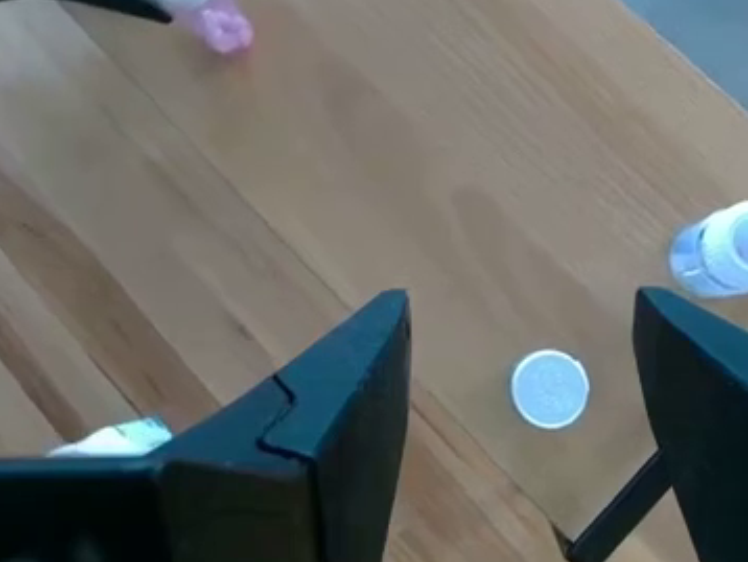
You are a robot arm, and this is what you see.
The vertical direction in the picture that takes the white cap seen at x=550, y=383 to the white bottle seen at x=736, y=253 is up.
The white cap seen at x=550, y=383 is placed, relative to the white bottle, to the left in this shot.
